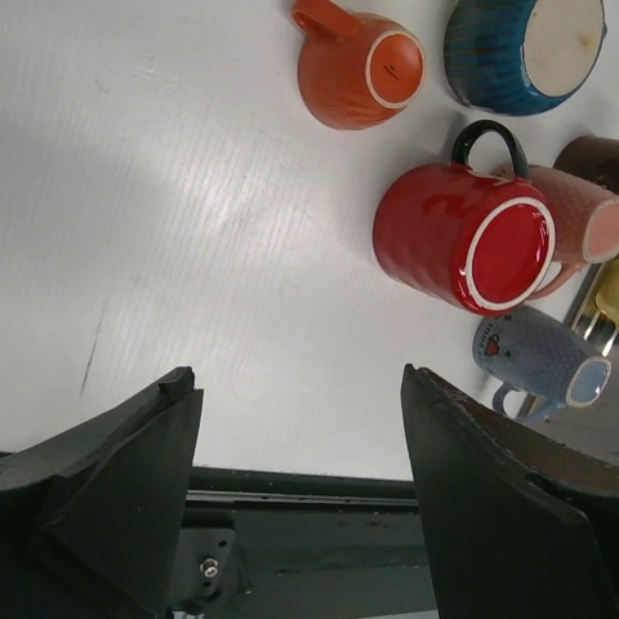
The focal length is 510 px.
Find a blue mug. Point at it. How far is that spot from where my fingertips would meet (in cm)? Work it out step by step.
Where the fingertips would meet: pixel (300, 375), depth ≈ 14.9 cm
Blue mug: pixel (519, 57), depth ≈ 28.2 cm
Ahead = object depth - fingertip depth = 28.2 - 14.9 = 13.3 cm
Right of the fingertips ≈ 12.1 cm
Down from the fingertips ≈ -16.3 cm
Distance = √(ahead² + right² + down²) = √(13.3² + 12.1² + (-16.3)²) = 24.3 cm
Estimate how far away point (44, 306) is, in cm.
28.0
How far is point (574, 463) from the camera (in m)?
0.075
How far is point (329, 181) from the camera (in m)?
0.326
